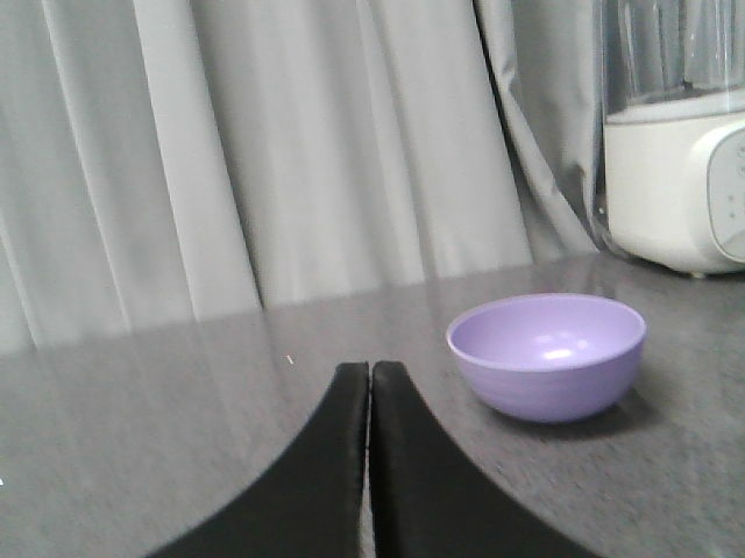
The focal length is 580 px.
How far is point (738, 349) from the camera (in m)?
0.44
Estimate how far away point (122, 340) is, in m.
0.79
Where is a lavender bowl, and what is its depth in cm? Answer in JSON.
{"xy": [544, 357], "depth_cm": 47.4}
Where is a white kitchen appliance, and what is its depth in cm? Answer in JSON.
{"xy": [673, 52], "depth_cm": 68.1}
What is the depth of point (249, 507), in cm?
6.8
